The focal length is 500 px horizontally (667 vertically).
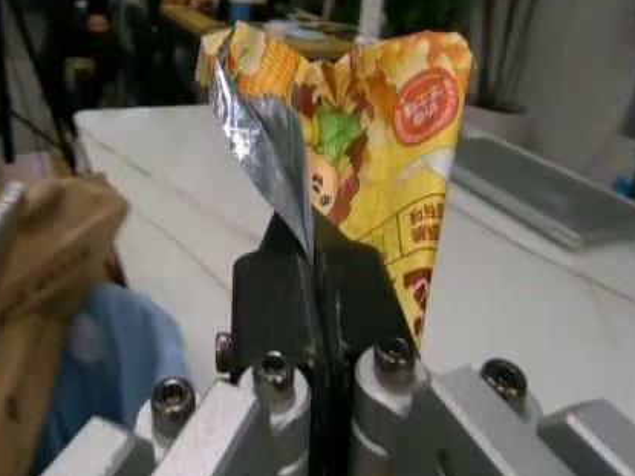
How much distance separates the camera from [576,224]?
683mm

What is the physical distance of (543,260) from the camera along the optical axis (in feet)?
2.093

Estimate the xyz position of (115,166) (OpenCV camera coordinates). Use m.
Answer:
(-0.294, -0.079, 0.687)

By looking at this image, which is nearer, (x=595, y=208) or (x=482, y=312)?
(x=482, y=312)

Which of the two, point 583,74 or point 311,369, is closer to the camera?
point 311,369

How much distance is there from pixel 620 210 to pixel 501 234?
0.666 feet

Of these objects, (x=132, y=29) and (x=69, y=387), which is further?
(x=132, y=29)

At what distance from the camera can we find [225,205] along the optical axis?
2.072 feet

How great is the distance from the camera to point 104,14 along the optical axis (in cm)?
260.7

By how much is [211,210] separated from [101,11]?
243.0 centimetres

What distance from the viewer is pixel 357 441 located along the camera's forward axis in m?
0.091

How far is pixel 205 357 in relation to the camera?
407 mm

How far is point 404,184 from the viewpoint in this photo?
0.130 meters

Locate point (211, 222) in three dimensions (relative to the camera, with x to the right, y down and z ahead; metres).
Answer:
(-0.129, -0.014, 0.591)

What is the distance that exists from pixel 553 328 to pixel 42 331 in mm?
464

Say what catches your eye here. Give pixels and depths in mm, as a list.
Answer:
- yellow snack wrapper (372, 153): 133 mm

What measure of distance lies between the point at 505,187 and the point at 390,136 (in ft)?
2.225

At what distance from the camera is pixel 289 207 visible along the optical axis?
0.406 ft
